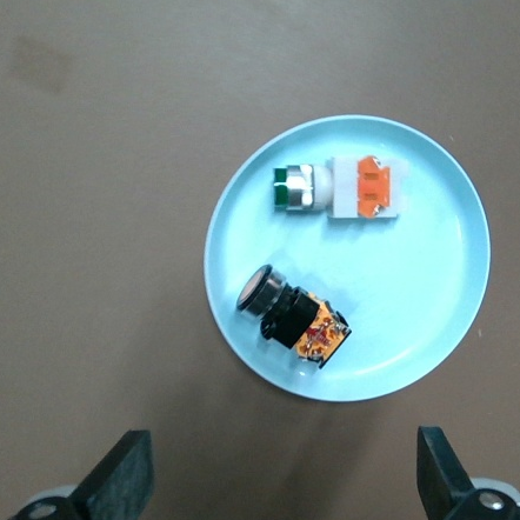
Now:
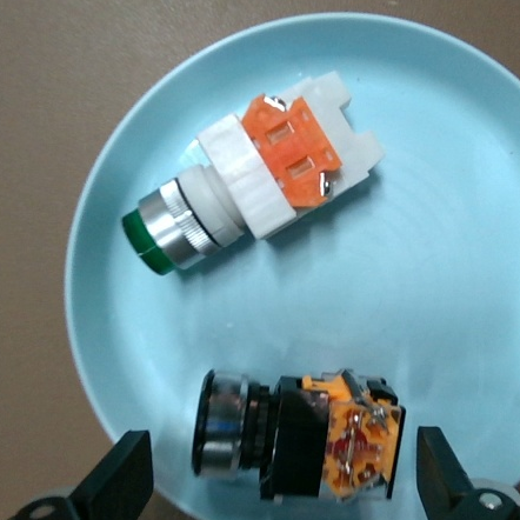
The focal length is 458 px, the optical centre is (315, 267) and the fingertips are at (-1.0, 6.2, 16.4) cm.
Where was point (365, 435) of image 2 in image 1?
[326, 333]
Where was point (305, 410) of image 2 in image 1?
[306, 307]
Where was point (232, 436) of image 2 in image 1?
[269, 301]
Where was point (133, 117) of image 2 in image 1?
[306, 124]
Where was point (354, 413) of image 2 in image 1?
[327, 320]
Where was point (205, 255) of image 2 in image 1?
[301, 208]
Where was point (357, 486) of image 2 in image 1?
[309, 354]
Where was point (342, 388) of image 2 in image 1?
[325, 307]
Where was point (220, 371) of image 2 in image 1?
[273, 267]
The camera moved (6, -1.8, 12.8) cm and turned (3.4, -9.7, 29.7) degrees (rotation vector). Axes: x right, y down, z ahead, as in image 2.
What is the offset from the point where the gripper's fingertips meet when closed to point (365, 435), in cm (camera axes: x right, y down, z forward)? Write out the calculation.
Match in image 1: (326, 333)
Lens distortion: small
Corrected for the turn = (326, 333) rotated by (-3.4, 9.7, -29.7) degrees = (441, 327)
Disparity in y = 327 − 435 = -108 px
Pixels from centre = 327 − 267 = 60 px
Depth = (focal length × move down − pixels from centre × move ahead) / disparity = (458 × (-1.8) − 60 × 12.8) / (-108) = (-824.4 − 768) / (-108) = -1592.4 / (-108) = 14.7 cm
Right of the camera = (x − centre x) × depth / focal length = (365 − 315) × 14.7 / 458 = 1.6 cm
Down from the camera = (y − centre y) × depth / focal length = (435 − 267) × 14.7 / 458 = 5.4 cm
Offset = (right, down, depth) − fingertips = (1.6, 5.4, 14.7) − (-1.0, 6.2, 16.4) = (2.6, -0.8, -1.7) cm
Between the fingers? maybe
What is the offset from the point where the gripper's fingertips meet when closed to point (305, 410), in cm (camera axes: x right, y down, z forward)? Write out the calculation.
Match in image 1: (306, 307)
Lens distortion: small
Corrected for the turn = (306, 307) rotated by (-3.4, 9.7, -29.7) degrees = (409, 313)
Disparity in x = 409 − 305 = 104 px
Pixels from centre = 409 − 315 = 94 px
Depth = (focal length × move right − pixels from centre × move ahead) / disparity = (458 × 6 − 94 × 12.8) / 104 = (2748 − 1203.2) / 104 = 1544.8 / 104 = 14.9 cm
Right of the camera = (x − centre x) × depth / focal length = (305 − 315) × 14.9 / 458 = -0.3 cm
Down from the camera = (y − centre y) × depth / focal length = (410 − 267) × 14.9 / 458 = 4.7 cm
Offset = (right, down, depth) − fingertips = (-0.3, 4.7, 14.9) − (-1.0, 6.2, 16.4) = (0.7, -1.5, -1.5) cm
Between the fingers? maybe
